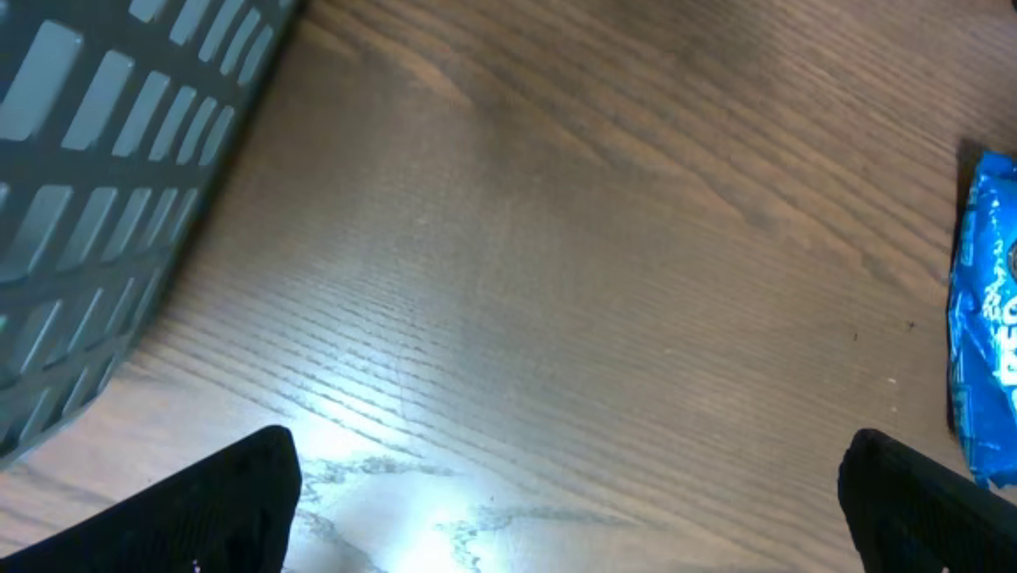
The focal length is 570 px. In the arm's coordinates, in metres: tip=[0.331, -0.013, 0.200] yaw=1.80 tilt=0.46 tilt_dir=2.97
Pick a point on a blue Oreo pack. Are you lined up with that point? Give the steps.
Blue Oreo pack: at (1002, 311)
Spot straight below the gripper: (487, 309)
Error right in the image ≈ 0.296 m
Error up in the image ≈ -0.002 m
Image right, in the arm's axes = (cos(yaw), sin(yaw)) = (cos(1.80), sin(1.80)) = (-0.227, 0.974)
Image up, in the arm's axes = (-sin(yaw), cos(yaw)) = (-0.974, -0.227)
Move = error right × image right + error up × image up = 0.296 × (-0.227, 0.974) + (-0.002) × (-0.974, -0.227) = (-0.065, 0.289) m
Goal = tip + move = (0.331, -0.013) + (-0.065, 0.289) = (0.266, 0.276) m
Distance to move = √((-0.065)² + 0.289²) = 0.296 m
Lined up (within 0.02 m)? 0.296 ≥ 0.02, so no
